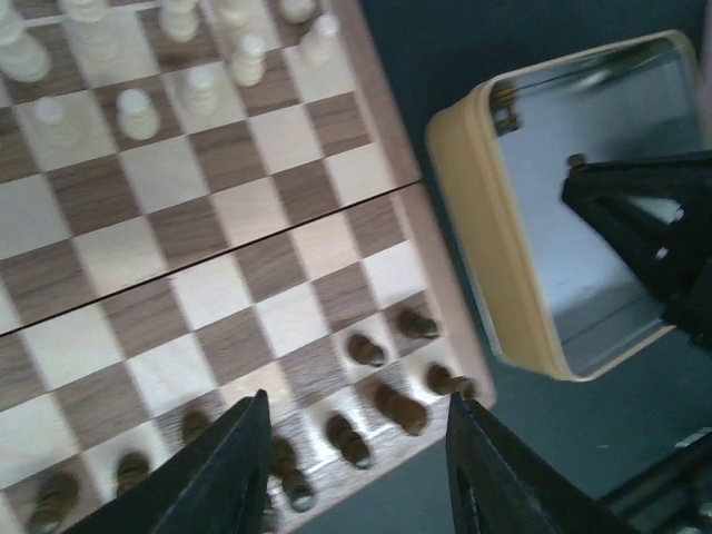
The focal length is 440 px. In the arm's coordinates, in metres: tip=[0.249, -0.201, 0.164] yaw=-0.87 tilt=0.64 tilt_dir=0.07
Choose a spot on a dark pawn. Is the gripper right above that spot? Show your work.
Dark pawn: at (58, 497)
Going straight down, the gripper lands at: (255, 351)
Gap right in the picture ≈ -0.079 m
Gap up in the picture ≈ -0.054 m
Picture right, in the arm's axes = (cos(yaw), sin(yaw)) = (cos(-0.87), sin(-0.87)) = (0.645, -0.764)
Picture up, in the arm's axes = (-sin(yaw), cos(yaw)) = (0.764, 0.645)
Move = gap right × picture right + gap up × picture up = -0.079 × (0.645, -0.764) + (-0.054) × (0.764, 0.645) = (-0.092, 0.026) m
Target = tip + move = (0.249, -0.201) + (-0.092, 0.026) = (0.157, -0.175) m
Length of the move = √((-0.092)² + 0.026²) = 0.096 m
Lined up (within 0.02 m)? 0.096 ≥ 0.02, so no
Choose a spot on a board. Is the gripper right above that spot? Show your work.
Board: at (198, 266)
Going straight down, the gripper lands at: (255, 351)
Gap right in the picture ≈ -0.028 m
Gap up in the picture ≈ 0.040 m
Picture right, in the arm's axes = (cos(yaw), sin(yaw)) = (cos(-0.87), sin(-0.87)) = (0.645, -0.764)
Picture up, in the arm's axes = (-sin(yaw), cos(yaw)) = (0.764, 0.645)
Move = gap right × picture right + gap up × picture up = -0.028 × (0.645, -0.764) + 0.040 × (0.764, 0.645) = (0.013, 0.047) m
Target = tip + move = (0.249, -0.201) + (0.013, 0.047) = (0.262, -0.154) m
Length of the move = √(0.013² + 0.047²) = 0.049 m
Lined up (within 0.02 m)? 0.049 ≥ 0.02, so no
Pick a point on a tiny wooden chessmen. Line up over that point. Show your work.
Tiny wooden chessmen: at (406, 412)
Going straight down, the gripper lands at: (255, 351)
Gap right in the picture ≈ 0.067 m
Gap up in the picture ≈ -0.029 m
Picture right, in the arm's axes = (cos(yaw), sin(yaw)) = (cos(-0.87), sin(-0.87)) = (0.645, -0.764)
Picture up, in the arm's axes = (-sin(yaw), cos(yaw)) = (0.764, 0.645)
Move = gap right × picture right + gap up × picture up = 0.067 × (0.645, -0.764) + (-0.029) × (0.764, 0.645) = (0.021, -0.070) m
Target = tip + move = (0.249, -0.201) + (0.021, -0.070) = (0.270, -0.271) m
Length of the move = √(0.021² + (-0.070)²) = 0.073 m
Already lined up (within 0.02 m)? 0.073 ≥ 0.02, so no
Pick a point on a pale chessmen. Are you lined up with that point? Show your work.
Pale chessmen: at (139, 122)
Going straight down, the gripper lands at: (255, 351)
Gap right in the picture ≈ -0.054 m
Gap up in the picture ≈ 0.100 m
Picture right, in the arm's axes = (cos(yaw), sin(yaw)) = (cos(-0.87), sin(-0.87)) = (0.645, -0.764)
Picture up, in the arm's axes = (-sin(yaw), cos(yaw)) = (0.764, 0.645)
Move = gap right × picture right + gap up × picture up = -0.054 × (0.645, -0.764) + 0.100 × (0.764, 0.645) = (0.042, 0.106) m
Target = tip + move = (0.249, -0.201) + (0.042, 0.106) = (0.291, -0.095) m
Length of the move = √(0.042² + 0.106²) = 0.114 m
Lined up (within 0.02 m)? 0.114 ≥ 0.02, so no
